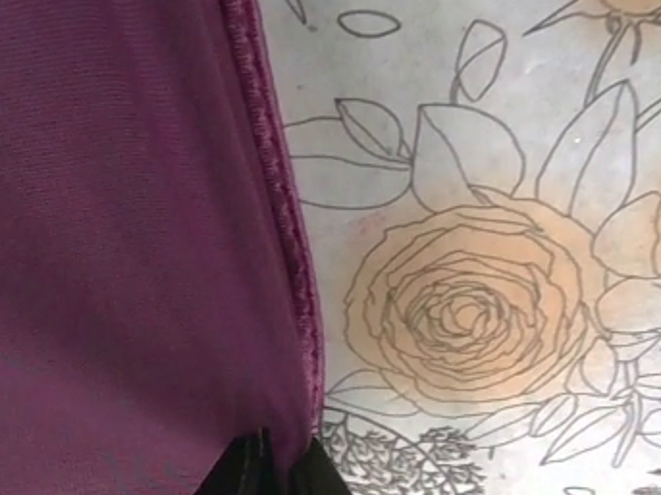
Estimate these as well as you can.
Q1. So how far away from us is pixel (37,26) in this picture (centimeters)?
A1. 10.6 centimeters

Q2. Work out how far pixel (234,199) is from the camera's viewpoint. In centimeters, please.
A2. 11.6 centimeters

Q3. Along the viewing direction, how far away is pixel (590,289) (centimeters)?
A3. 12.6 centimeters

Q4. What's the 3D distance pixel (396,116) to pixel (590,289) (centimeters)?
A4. 4.1 centimeters

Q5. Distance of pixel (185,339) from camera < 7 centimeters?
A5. no

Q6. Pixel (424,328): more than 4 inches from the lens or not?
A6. yes

